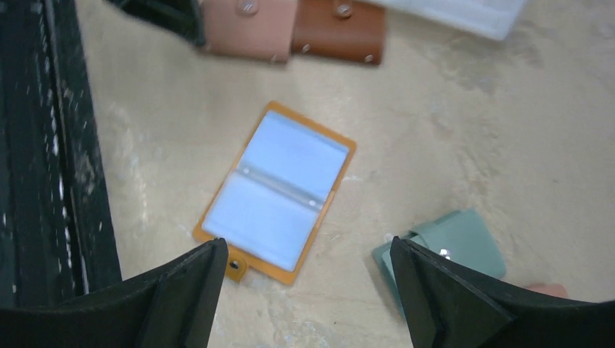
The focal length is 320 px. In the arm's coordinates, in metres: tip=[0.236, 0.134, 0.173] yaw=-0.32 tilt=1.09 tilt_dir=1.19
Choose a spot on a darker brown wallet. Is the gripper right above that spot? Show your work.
Darker brown wallet: pixel (340, 25)
Spot straight below the gripper: (290, 273)
Gap right in the picture ≈ 0.053 m
Gap up in the picture ≈ 0.273 m
Picture right, in the arm's axes = (cos(yaw), sin(yaw)) = (cos(-0.32), sin(-0.32)) = (0.949, -0.315)
Picture up, in the arm's axes = (-sin(yaw), cos(yaw)) = (0.315, 0.949)
Move = gap right * picture right + gap up * picture up = 0.053 * (0.949, -0.315) + 0.273 * (0.315, 0.949) = (0.136, 0.242) m
Goal = tip + move = (0.236, 0.134) + (0.136, 0.242) = (0.372, 0.376) m
Length of the move = sqrt(0.136^2 + 0.242^2) = 0.278 m
Lined up (within 0.02 m)? 0.278 >= 0.02, so no
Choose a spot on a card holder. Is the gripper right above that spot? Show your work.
Card holder: pixel (265, 212)
Spot straight below the gripper: (290, 273)
Gap right in the picture ≈ -0.025 m
Gap up in the picture ≈ 0.056 m
Picture right, in the arm's axes = (cos(yaw), sin(yaw)) = (cos(-0.32), sin(-0.32)) = (0.949, -0.315)
Picture up, in the arm's axes = (-sin(yaw), cos(yaw)) = (0.315, 0.949)
Move = gap right * picture right + gap up * picture up = -0.025 * (0.949, -0.315) + 0.056 * (0.315, 0.949) = (-0.006, 0.061) m
Goal = tip + move = (0.236, 0.134) + (-0.006, 0.061) = (0.230, 0.195) m
Length of the move = sqrt((-0.006)^2 + 0.061^2) = 0.061 m
Lined up (within 0.02 m)? 0.061 >= 0.02, so no
